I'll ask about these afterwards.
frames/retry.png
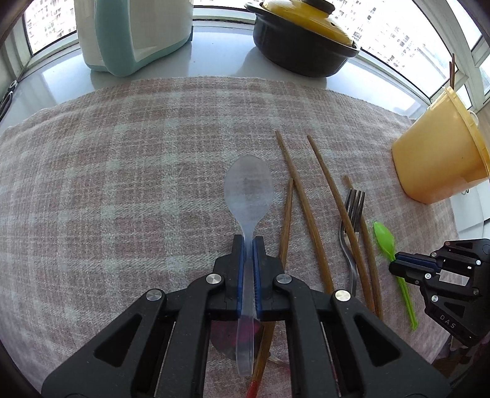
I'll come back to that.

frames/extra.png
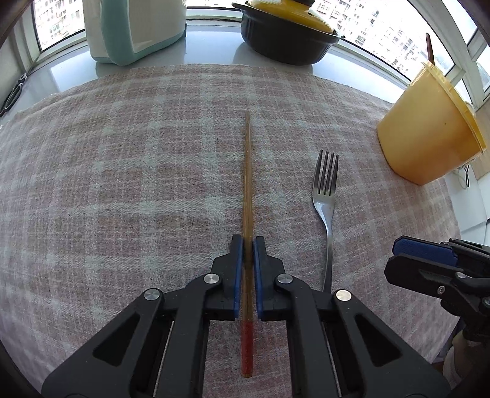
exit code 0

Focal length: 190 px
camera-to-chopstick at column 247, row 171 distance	6in
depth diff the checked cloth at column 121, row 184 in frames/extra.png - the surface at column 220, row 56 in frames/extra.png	-3in
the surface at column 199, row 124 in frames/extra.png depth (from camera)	6in
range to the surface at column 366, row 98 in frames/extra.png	10in
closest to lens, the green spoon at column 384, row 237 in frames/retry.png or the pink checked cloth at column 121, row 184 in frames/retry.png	the pink checked cloth
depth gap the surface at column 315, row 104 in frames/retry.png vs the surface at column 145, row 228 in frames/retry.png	3in
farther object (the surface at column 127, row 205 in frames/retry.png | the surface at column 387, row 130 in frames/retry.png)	the surface at column 387, row 130 in frames/retry.png
